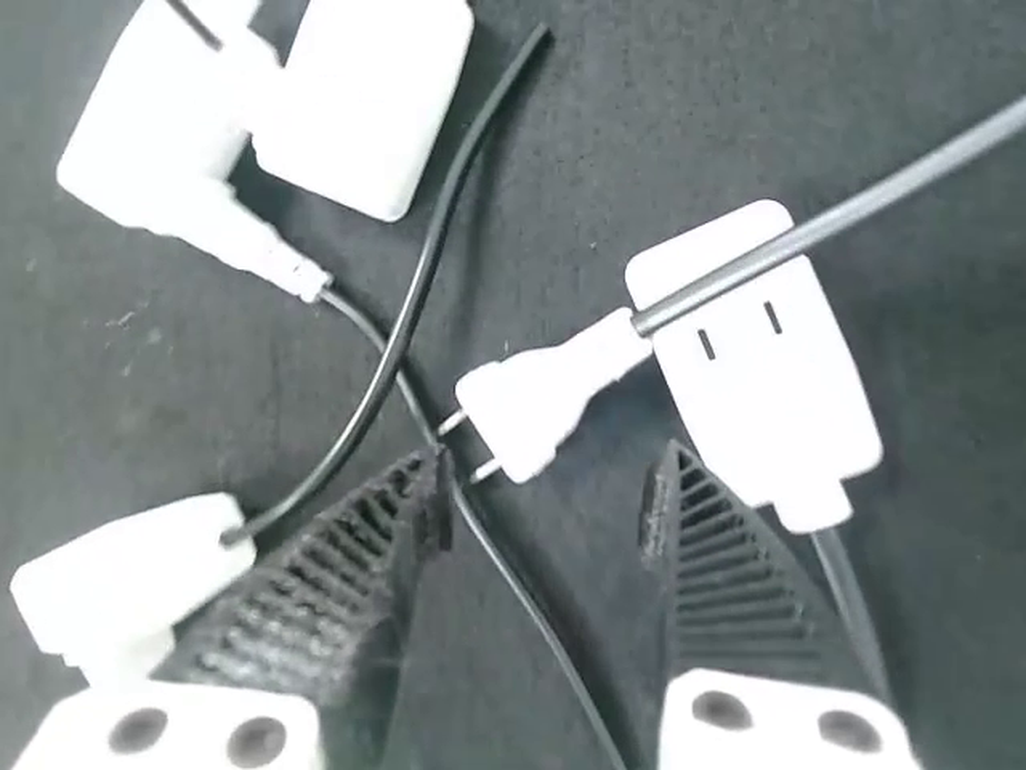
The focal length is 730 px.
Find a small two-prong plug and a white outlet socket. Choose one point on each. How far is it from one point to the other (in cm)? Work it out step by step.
Small two-prong plug: at (533, 409), depth ≈ 14.1 cm
White outlet socket: at (754, 361), depth ≈ 12.8 cm
Difference in the image plane ≈ 3.9 cm
Depth difference = 14.1 - 12.8 = 1.3 cm
Straight-line distance = √(difference in the image plane² + depth difference²) = √(3.9² + 1.3²) = 4.1 cm
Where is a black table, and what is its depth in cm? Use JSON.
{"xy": [802, 97], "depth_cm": 14.0}
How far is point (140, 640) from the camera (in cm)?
17.2
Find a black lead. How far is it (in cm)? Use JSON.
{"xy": [403, 344], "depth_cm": 16.0}
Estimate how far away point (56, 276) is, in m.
0.194
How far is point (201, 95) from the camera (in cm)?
15.5
